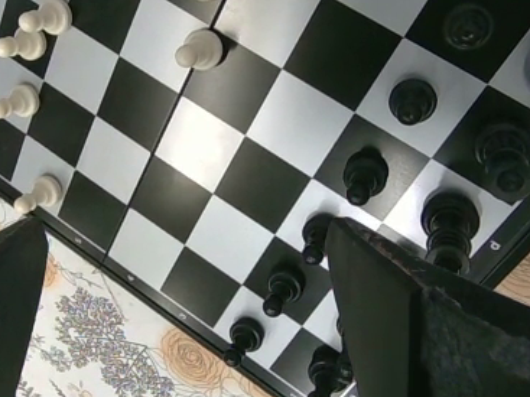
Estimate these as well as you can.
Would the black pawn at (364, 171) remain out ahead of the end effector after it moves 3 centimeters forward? yes
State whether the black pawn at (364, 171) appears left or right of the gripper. right
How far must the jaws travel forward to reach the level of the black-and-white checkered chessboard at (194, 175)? 7.3 centimeters
